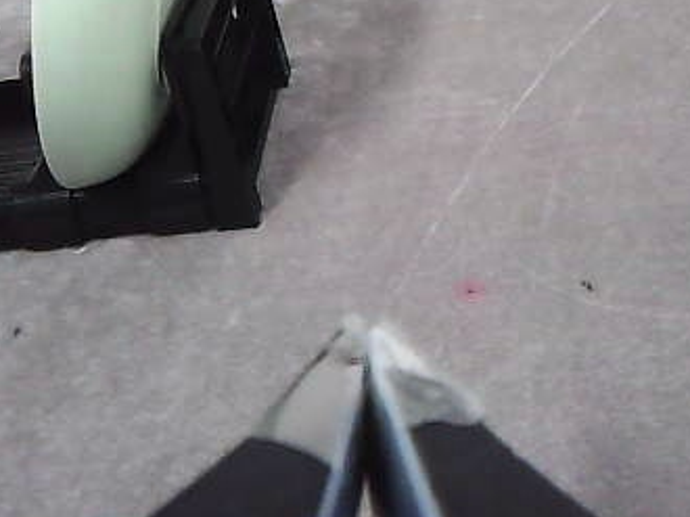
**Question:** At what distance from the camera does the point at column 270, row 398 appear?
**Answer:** Roughly 29.3 cm

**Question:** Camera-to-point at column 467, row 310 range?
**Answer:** Roughly 30.4 cm

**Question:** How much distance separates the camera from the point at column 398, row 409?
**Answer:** Roughly 10.4 cm

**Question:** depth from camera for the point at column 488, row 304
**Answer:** Roughly 30.5 cm

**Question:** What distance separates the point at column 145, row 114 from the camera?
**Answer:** Roughly 32.6 cm

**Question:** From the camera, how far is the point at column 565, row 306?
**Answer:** Roughly 29.7 cm

